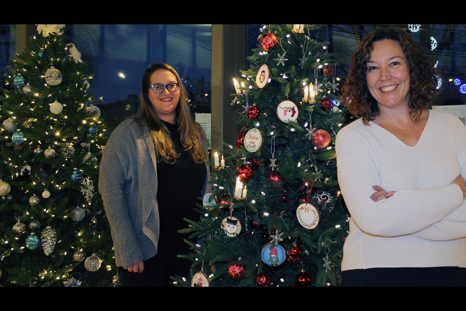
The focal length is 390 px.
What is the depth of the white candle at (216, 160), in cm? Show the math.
Endpoints: (215, 151), (216, 167)
True size ≈ 10.6 cm
Size in the image = √((216 − 215)² + (167 − 151)²) = 16 px
Distance from the camera = focal length × true size ÷ size in the image = 390 × 10.6 ÷ 16 = 258.4 cm
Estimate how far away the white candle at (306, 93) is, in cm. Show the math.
Endpoints: (307, 85), (305, 102)
True size ≈ 9.8 cm
Size in the image = √((307 − 305)² + (102 − 85)²) = 17 px
Distance from the camera = focal length × true size ÷ size in the image = 390 × 9.8 ÷ 17 = 224.8 cm
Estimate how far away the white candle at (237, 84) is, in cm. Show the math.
Endpoints: (233, 77), (239, 94)
True size ≈ 11.5 cm
Size in the image = √((239 − 233)² + (94 − 77)²) = 18 px
Distance from the camera = focal length × true size ÷ size in the image = 390 × 11.5 ÷ 18 = 249.2 cm
